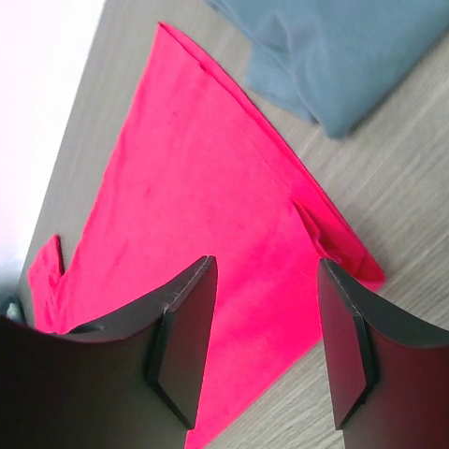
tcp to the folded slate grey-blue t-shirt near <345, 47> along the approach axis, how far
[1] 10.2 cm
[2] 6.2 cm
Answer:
1
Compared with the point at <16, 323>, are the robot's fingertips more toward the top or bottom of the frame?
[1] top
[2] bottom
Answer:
1
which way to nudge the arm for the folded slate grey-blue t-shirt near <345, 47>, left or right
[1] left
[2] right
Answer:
2
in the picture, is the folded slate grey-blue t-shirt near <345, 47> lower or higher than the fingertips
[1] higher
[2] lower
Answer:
1
